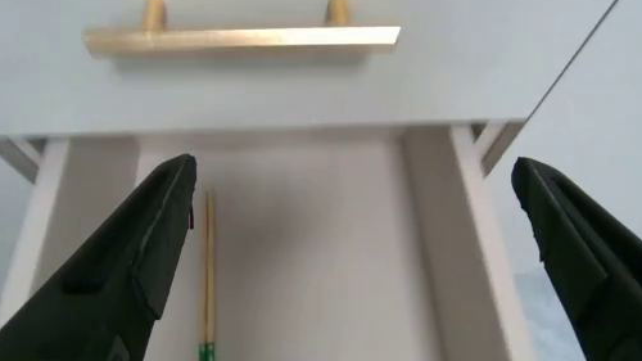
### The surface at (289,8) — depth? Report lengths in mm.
I'd say 241 mm.

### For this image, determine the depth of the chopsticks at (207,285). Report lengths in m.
Roughly 0.455 m from the viewpoint.

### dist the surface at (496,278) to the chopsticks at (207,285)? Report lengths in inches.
11.5 in

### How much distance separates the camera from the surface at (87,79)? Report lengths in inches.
The camera is 10.5 in from the surface at (87,79).

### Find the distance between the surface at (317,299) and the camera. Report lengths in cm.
Looks like 45.7 cm.

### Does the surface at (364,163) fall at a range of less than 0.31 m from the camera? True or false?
false

